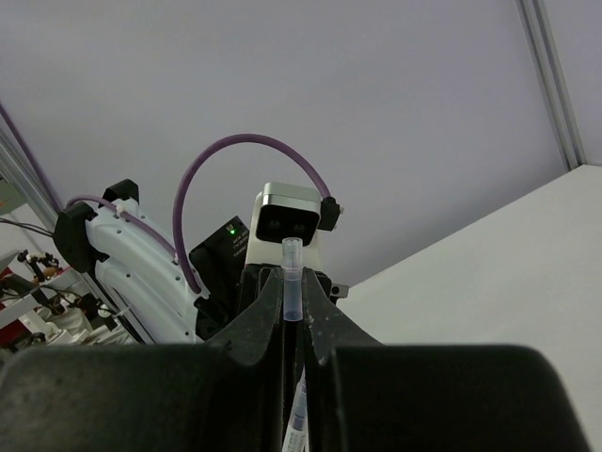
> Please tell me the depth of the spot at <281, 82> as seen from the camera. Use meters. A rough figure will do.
Roughly 0.71 m.
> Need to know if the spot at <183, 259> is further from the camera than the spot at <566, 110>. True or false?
False.
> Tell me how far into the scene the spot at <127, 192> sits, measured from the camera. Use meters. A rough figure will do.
Roughly 0.47 m.
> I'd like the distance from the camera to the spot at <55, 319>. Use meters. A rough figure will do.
Roughly 1.30 m.
